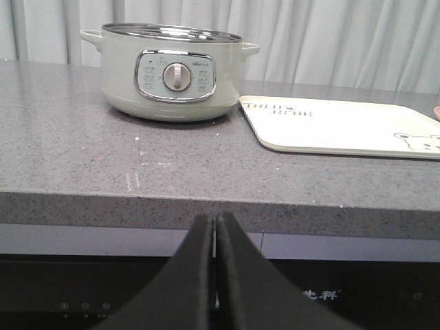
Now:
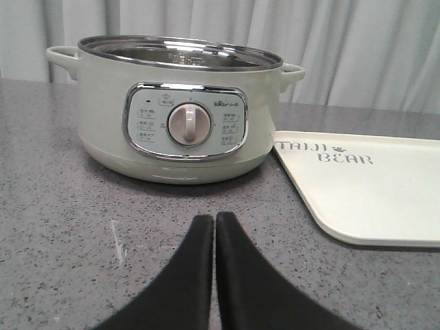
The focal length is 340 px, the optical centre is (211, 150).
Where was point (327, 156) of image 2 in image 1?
[280, 111]
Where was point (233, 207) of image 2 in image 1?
[207, 134]
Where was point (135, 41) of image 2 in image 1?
[139, 27]
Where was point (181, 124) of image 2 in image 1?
[172, 77]
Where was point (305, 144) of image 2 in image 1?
[266, 105]
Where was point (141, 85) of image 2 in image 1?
[146, 51]
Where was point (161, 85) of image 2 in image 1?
[158, 51]
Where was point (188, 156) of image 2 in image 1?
[176, 98]
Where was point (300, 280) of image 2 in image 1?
[242, 163]
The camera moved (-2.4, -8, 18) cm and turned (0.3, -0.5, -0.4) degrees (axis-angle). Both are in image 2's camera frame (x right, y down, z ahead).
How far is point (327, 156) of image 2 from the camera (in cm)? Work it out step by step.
Same point in image 1: (280, 111)
Lens distortion: small
Without the rotation = (280, 111) rotated by (-0.3, 0.5, 0.4) degrees = (283, 113)
Parallax in x = 283 - 327 = -44 px
Pixels from centre = 283 - 211 = 72 px
Depth = (focal length * move right - pixels from centre * move ahead) / parallax = (340 * (-2.4) - 72 * 18) / (-44) = (-816 - 1296) / (-44) = -2112 / (-44) = 48.0 cm
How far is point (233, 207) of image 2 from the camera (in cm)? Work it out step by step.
Same point in image 1: (207, 134)
Lens distortion: small
Without the rotation = (207, 134) rotated by (-0.3, 0.5, 0.4) degrees = (210, 136)
Parallax in y = 136 - 207 = -71 px
Pixels from centre = 136 - 150 = -14 px
Depth = (focal length * move down - pixels from centre * move ahead) / parallax = (340 * (-8) - (-14) * 18) / (-71) = (-2720 - (-252)) / (-71) = -2468 / (-71) = 34.8 cm
